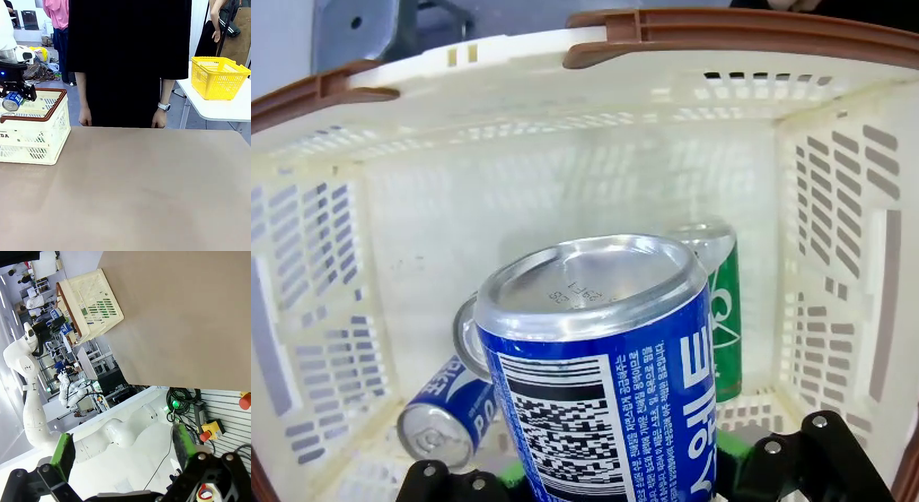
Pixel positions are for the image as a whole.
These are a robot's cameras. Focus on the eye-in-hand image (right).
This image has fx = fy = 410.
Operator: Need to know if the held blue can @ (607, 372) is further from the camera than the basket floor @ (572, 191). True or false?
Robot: False
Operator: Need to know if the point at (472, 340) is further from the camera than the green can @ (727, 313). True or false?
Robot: False
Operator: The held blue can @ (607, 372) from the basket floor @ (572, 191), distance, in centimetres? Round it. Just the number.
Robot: 25
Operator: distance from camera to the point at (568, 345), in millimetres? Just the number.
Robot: 75
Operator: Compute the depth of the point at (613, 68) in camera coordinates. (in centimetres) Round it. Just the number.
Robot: 14
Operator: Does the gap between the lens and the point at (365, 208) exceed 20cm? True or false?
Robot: True
